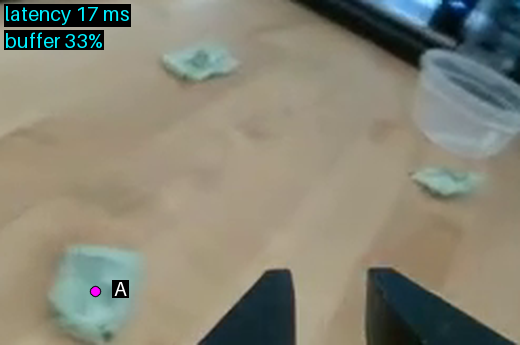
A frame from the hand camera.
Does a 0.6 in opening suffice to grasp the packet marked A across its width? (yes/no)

No.

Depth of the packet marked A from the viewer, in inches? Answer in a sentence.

Its depth is about 11 in.

